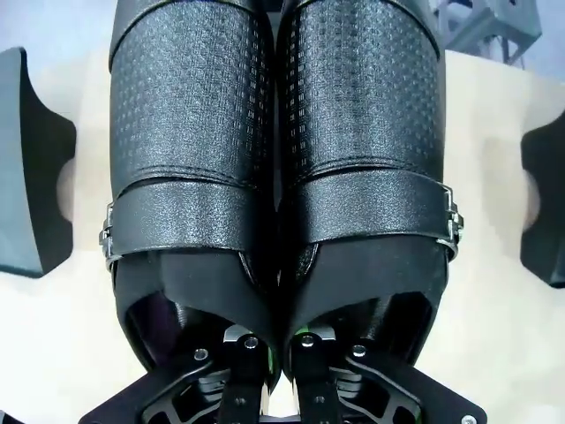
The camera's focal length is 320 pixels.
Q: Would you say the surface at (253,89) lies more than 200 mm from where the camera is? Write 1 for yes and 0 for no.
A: 0
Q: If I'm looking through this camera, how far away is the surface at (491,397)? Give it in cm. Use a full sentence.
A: From the lens, the surface at (491,397) is about 33.2 cm away.
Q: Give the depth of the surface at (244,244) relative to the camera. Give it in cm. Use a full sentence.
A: From the lens, the surface at (244,244) is about 9.8 cm away.
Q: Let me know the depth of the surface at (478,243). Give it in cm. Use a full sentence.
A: From the lens, the surface at (478,243) is about 32.6 cm away.
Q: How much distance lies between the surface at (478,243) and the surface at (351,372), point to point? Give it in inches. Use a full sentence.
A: The vector from the surface at (478,243) to the surface at (351,372) has a length of 12.2 in.
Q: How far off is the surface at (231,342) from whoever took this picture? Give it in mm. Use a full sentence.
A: Looking through the camera, the surface at (231,342) is about 107 mm away.
